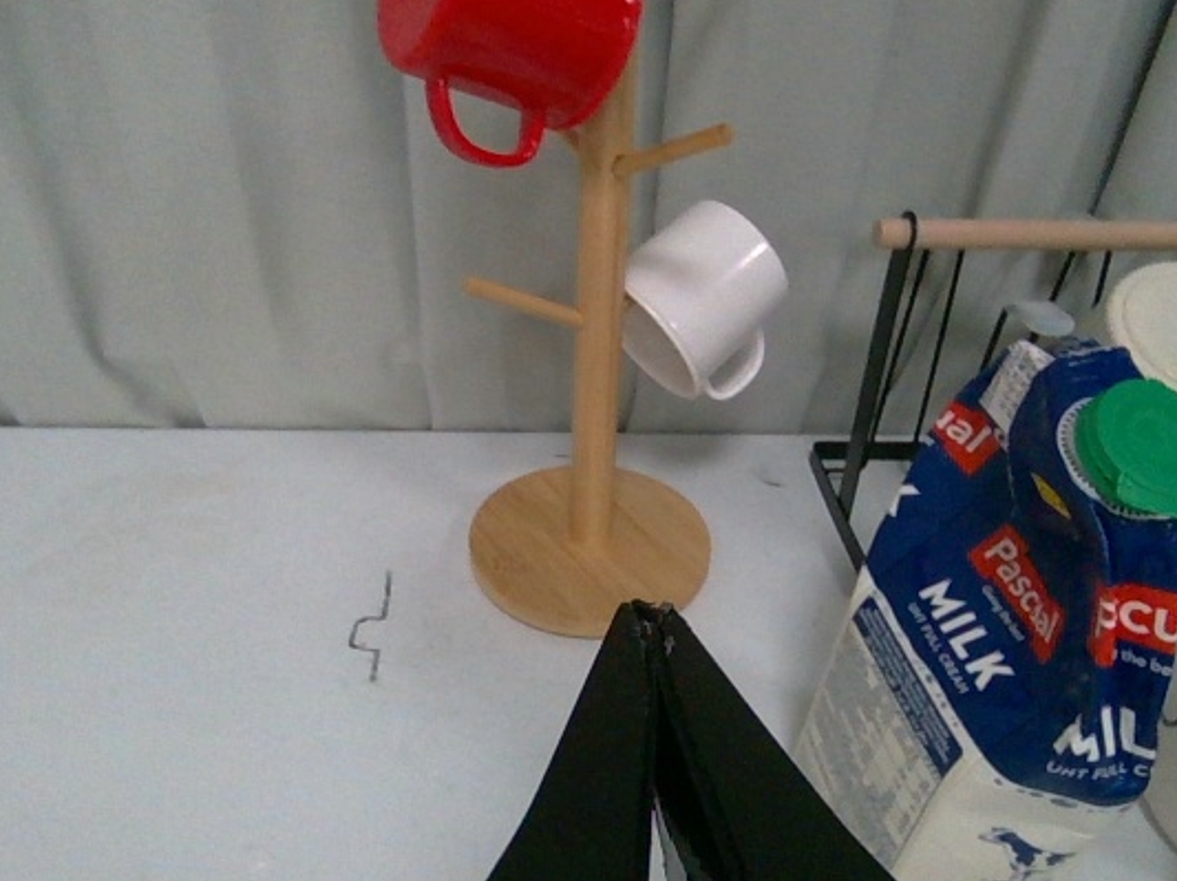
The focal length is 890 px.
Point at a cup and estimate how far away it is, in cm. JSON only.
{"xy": [705, 279], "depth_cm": 38.0}
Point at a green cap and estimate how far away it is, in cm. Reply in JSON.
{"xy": [1147, 444], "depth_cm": 20.0}
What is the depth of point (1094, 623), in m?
0.208
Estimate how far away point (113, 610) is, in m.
0.426
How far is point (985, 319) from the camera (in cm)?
47.9
